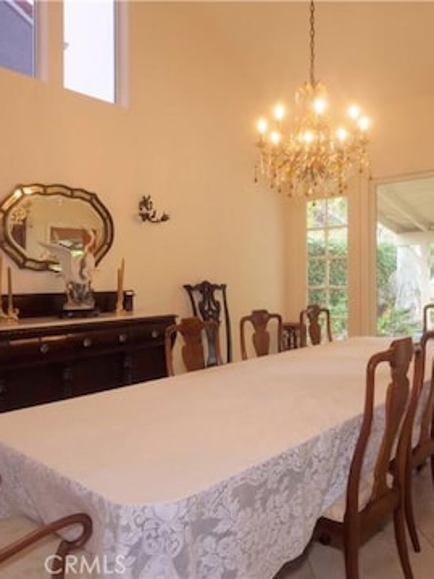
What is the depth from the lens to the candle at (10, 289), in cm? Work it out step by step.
Opposite edges: (7, 266), (12, 318)
Physical size parallel to the image plane ≈ 31.7 cm
Apparent size = sqrt((12 - 7)^2 + (318 - 266)^2) = 52 px
Focal length ≈ 490 px
Distance from the camera = focal length * physical size / apparent size = 490 * 31.7 / 52 = 298.7 cm
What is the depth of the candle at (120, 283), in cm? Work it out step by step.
Opposite edges: (121, 259), (120, 314)
Physical size parallel to the image plane ≈ 39.2 cm
Apparent size = sqrt((121 - 120)^2 + (314 - 259)^2) = 55 px
Distance from the camera = focal length * physical size / apparent size = 490 * 39.2 / 55 = 349.2 cm
